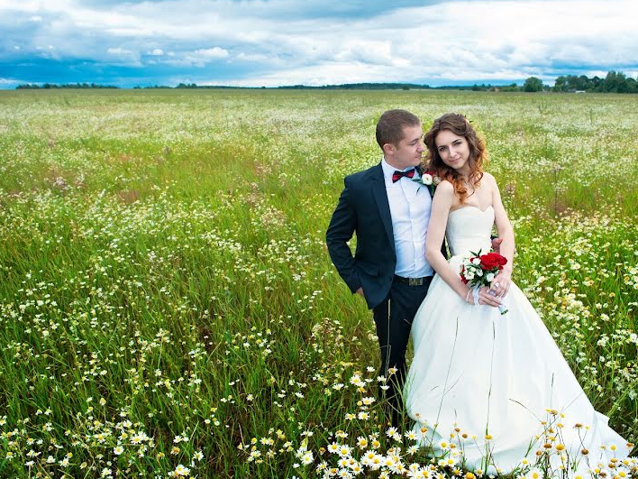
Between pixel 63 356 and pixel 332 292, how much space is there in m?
2.56

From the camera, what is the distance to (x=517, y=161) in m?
11.0

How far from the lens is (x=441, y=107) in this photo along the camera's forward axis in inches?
1171

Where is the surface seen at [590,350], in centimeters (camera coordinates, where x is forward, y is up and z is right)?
(400, -92, 225)

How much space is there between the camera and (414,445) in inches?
120

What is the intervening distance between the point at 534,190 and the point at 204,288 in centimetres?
601

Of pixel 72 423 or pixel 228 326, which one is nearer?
pixel 72 423

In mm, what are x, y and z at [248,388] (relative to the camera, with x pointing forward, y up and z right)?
(3752, -1126, -534)

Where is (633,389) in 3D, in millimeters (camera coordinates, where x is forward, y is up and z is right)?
(3476, -1079, 2265)

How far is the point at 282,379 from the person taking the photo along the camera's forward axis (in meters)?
3.92

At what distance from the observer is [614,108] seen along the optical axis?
27417 mm

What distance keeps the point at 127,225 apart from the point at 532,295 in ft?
18.3

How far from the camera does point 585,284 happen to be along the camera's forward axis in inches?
187

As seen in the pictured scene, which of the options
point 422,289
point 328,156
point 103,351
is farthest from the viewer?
point 328,156

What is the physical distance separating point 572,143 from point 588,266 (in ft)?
30.4

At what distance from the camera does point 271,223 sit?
7.32 meters

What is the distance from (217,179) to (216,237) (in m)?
4.09

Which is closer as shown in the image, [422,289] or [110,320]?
[422,289]

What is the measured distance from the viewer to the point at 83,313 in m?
4.94

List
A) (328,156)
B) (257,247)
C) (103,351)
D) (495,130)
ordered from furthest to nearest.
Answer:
(495,130), (328,156), (257,247), (103,351)

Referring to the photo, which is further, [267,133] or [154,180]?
[267,133]

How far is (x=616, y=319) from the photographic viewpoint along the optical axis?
433 cm

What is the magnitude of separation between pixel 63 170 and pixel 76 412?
997cm
